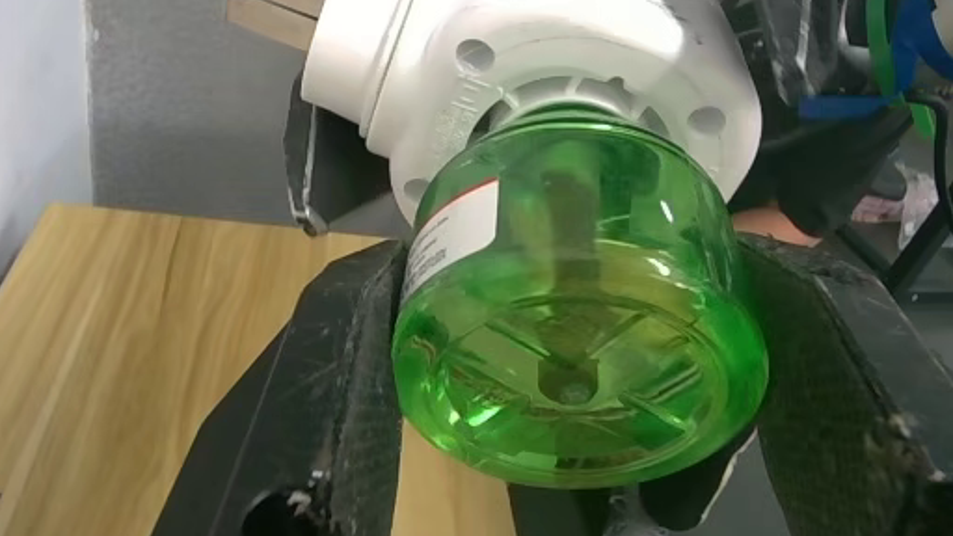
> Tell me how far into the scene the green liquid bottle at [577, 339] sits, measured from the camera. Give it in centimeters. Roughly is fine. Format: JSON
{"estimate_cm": 8}
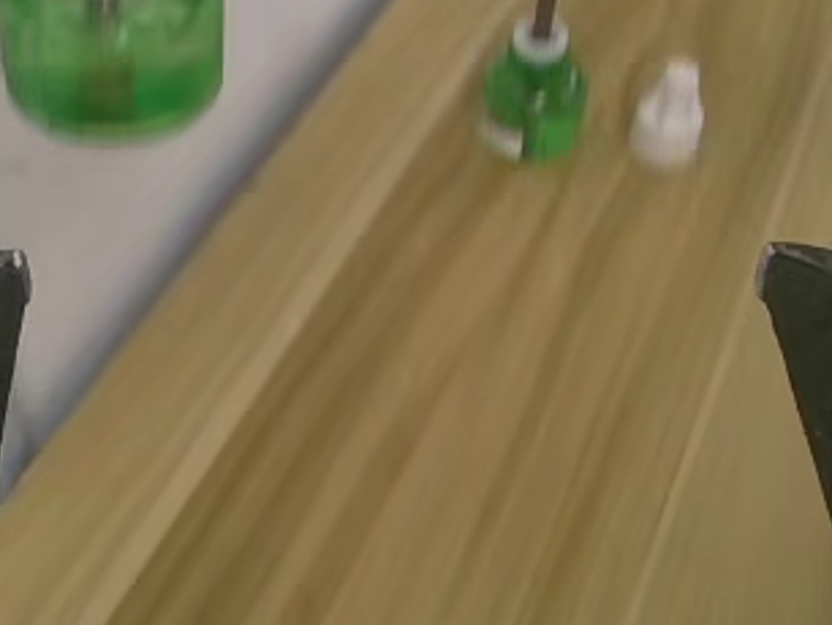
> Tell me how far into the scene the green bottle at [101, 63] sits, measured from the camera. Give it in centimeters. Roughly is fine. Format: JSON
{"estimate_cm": 19}
